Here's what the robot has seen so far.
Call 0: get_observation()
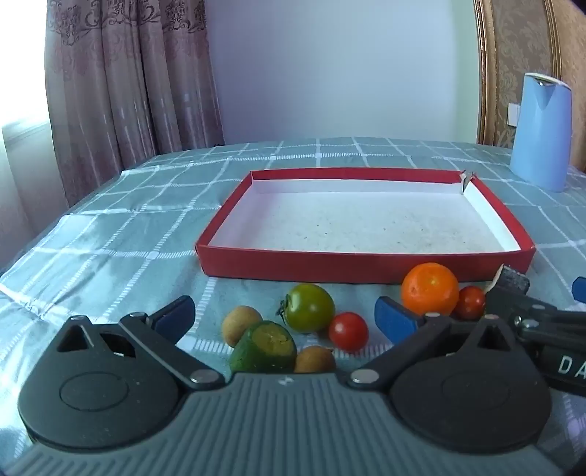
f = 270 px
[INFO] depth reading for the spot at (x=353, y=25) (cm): 85.1
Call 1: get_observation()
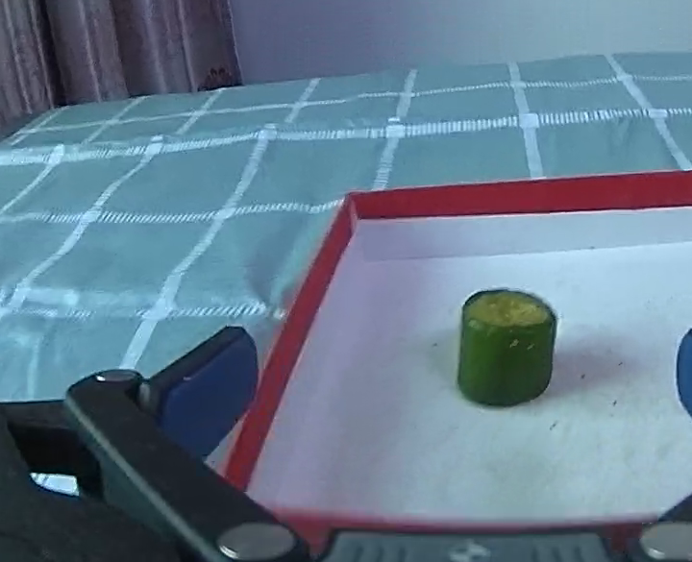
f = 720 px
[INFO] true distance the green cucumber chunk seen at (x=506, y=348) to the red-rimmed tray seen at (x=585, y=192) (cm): 11.5
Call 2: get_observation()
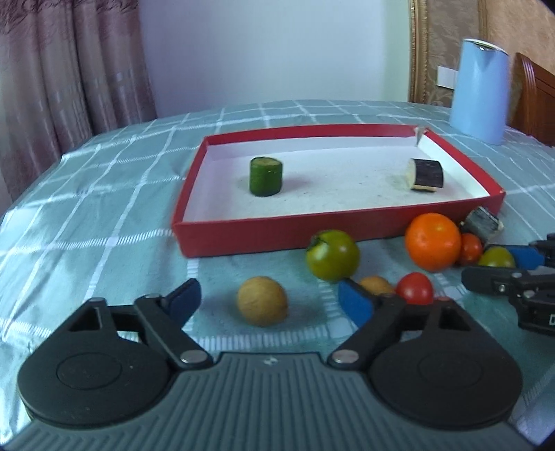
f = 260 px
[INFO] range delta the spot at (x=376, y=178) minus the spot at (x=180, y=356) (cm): 20.6
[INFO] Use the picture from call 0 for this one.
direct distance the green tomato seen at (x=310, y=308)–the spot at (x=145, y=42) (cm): 111.7
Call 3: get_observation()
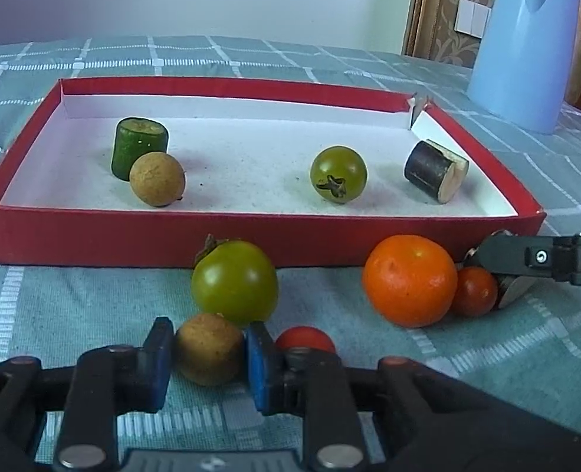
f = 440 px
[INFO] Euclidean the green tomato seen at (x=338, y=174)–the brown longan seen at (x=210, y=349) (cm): 14.6
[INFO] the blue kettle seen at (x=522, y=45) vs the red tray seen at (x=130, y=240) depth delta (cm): 30.9
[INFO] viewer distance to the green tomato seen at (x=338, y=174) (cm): 25.0
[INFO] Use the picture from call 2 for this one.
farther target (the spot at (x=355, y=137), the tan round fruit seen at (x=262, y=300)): spot at (x=355, y=137)
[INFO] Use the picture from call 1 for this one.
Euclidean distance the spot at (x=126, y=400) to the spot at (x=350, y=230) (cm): 22.6
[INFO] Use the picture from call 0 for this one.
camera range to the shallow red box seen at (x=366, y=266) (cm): 20.2
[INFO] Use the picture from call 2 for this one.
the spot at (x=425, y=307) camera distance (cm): 8.3
